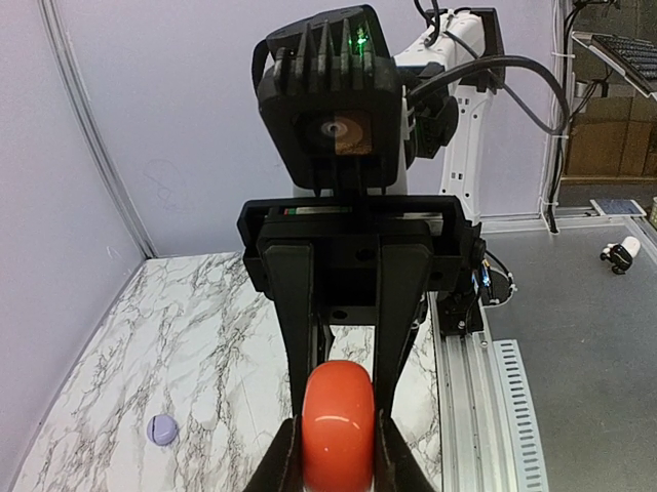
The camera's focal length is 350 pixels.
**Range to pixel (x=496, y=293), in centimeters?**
54 centimeters

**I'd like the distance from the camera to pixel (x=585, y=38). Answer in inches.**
16 inches

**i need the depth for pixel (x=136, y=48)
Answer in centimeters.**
56 centimeters

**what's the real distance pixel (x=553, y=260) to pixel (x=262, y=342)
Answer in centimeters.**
55 centimeters

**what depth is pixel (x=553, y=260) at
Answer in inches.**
22 inches

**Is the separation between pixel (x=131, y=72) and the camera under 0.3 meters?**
no

